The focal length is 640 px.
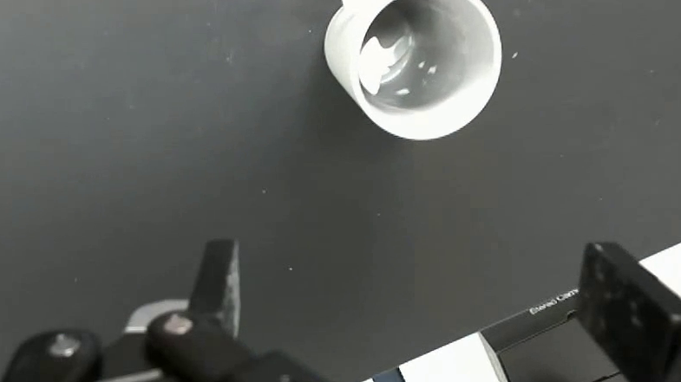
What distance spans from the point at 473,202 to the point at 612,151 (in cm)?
12.2

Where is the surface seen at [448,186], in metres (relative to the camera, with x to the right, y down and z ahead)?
(0.086, -0.003, 0.522)

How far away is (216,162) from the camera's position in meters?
0.476

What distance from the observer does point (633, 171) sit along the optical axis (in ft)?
1.807

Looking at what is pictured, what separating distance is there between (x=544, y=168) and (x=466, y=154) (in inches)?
2.71

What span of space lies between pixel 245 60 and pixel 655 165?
1.156 feet

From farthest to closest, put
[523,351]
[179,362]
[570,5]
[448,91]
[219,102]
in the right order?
[523,351] → [570,5] → [219,102] → [448,91] → [179,362]

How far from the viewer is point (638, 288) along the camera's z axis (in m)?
0.139

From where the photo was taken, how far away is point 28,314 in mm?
482

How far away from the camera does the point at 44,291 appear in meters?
0.479

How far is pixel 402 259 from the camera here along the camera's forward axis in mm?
533

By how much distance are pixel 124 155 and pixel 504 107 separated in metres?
0.295

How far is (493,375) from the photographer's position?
2.782 feet

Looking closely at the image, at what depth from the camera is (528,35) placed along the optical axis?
497mm

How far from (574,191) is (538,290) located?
0.303 ft

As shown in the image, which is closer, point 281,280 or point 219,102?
point 219,102

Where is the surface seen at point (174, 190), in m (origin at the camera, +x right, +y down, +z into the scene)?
(-0.126, -0.001, 0.476)

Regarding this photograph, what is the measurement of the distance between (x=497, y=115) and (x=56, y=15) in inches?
13.17

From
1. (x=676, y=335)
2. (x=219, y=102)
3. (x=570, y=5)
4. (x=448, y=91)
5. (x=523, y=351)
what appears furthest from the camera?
(x=523, y=351)

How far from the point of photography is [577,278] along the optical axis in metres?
0.571

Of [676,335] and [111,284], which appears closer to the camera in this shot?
[676,335]

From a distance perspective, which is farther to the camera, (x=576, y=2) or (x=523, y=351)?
(x=523, y=351)

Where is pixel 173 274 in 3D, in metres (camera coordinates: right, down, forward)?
(-0.133, 0.066, 0.497)
